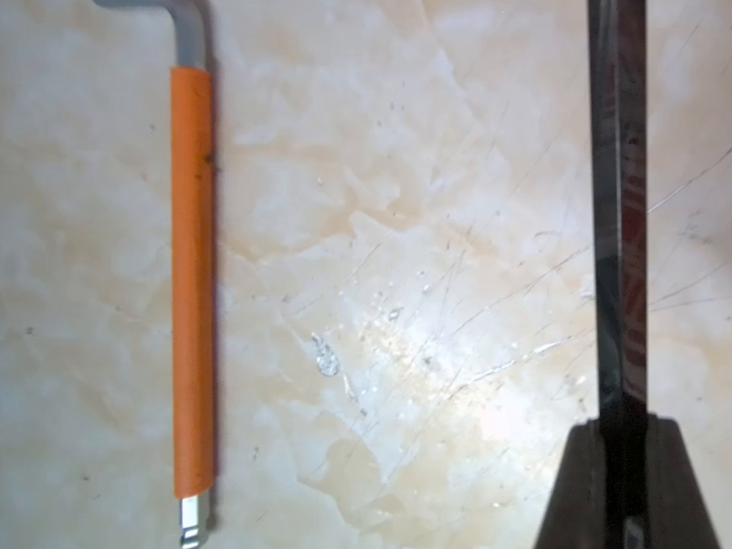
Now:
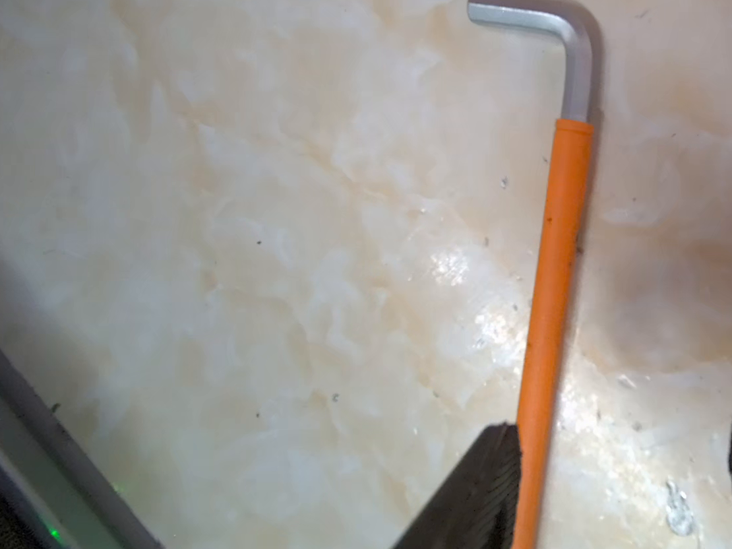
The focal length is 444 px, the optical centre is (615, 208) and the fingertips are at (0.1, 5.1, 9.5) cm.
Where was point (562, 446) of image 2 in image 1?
[227, 327]
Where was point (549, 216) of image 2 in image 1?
[175, 145]
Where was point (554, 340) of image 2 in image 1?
[200, 243]
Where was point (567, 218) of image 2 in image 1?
[189, 141]
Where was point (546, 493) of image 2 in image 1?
[219, 368]
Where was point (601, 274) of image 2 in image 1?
[238, 186]
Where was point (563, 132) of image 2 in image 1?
[178, 78]
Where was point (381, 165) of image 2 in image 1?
[46, 131]
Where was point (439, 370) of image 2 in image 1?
[118, 288]
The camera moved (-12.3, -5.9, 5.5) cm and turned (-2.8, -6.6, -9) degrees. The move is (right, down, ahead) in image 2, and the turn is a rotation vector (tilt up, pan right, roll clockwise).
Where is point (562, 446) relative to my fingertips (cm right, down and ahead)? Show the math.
In image 1: (227, 327)
Lens distortion: small
Without the rotation = (227, 327) rotated by (2.8, 6.6, 9) degrees = (301, 243)
Shift in x = 301 − 562 = -261 px
Pixels from centre = 301 − 615 = -314 px
Depth = (focal length × move right − pixels from centre × move ahead) ÷ shift = (444 × (-12.3) − (-314) × 5.5) ÷ (-261) = (-5461.2 − (-1727)) ÷ (-261) = -3734.2 ÷ (-261) = 14.3 cm
Right of the camera ≈ -1.7 cm
Down from the camera ≈ 7.1 cm
Offset = (right, down, depth) − fingertips = (-1.7, 7.1, 14.3) − (0.1, 5.1, 9.5) = (-1.8, 2.0, 4.8) cm
Between the fingers? no
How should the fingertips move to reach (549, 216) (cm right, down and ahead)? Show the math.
In image 1: (175, 145)
Lens distortion: small
Without the rotation = (175, 145) rotated by (2.8, 6.6, 9) degrees = (277, 71)
Shift in x = 277 − 549 = -272 px
Pixels from centre = 277 − 615 = -338 px
Depth = (focal length × move right − pixels from centre × move ahead) ÷ shift = (444 × (-12.3) − (-338) × 5.5) ÷ (-272) = (-5461.2 − (-1859)) ÷ (-272) = -3602.2 ÷ (-272) = 13.2 cm
Right of the camera = (x − centre x) × depth ÷ focal length = (549 − 615) × 13.2 ÷ 444 = -2.0 cm
Down from the camera = (y − centre y) × depth ÷ focal length = (216 − 208) × 13.2 ÷ 444 = 0.2 cm
Offset = (right, down, depth) − fingertips = (-2.0, 0.2, 13.2) − (0.1, 5.1, 9.5) = (-2.1, -4.9, 3.7) cm
Between the fingers? no
